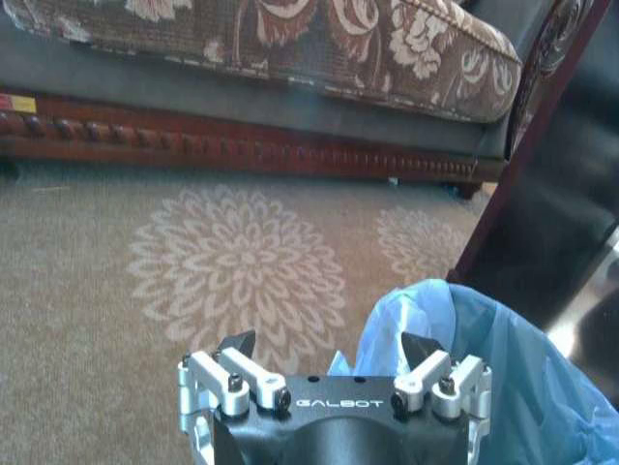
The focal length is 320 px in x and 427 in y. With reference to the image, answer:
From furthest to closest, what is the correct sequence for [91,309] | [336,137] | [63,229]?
[336,137] > [63,229] > [91,309]

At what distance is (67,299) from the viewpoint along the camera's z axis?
481 mm

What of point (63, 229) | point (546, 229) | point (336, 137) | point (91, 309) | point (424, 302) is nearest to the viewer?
point (424, 302)

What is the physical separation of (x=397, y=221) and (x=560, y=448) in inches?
30.31

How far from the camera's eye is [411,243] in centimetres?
95.8

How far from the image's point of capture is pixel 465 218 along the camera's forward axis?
1243 mm

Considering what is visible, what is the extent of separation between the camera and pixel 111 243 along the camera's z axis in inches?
22.86

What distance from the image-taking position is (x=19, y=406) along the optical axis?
37.6 centimetres

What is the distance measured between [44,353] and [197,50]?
40.0 cm

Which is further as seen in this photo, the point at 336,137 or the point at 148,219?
the point at 336,137

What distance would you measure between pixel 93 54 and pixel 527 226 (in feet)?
2.777

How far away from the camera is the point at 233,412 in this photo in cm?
11.7

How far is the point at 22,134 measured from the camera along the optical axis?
0.515 m

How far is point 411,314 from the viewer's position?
28.2 cm

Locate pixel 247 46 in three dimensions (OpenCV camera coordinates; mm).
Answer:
(-118, -249, 552)

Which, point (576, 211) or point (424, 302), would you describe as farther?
point (576, 211)

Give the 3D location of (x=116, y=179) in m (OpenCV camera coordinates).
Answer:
(-0.443, -0.095, 0.702)

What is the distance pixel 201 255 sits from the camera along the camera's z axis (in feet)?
2.102

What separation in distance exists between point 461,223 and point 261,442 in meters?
1.241

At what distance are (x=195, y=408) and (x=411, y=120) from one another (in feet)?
3.073

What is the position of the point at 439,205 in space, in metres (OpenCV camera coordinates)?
(0.496, -0.089, 1.243)

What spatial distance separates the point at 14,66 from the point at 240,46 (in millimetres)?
344

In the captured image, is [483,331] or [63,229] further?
[63,229]
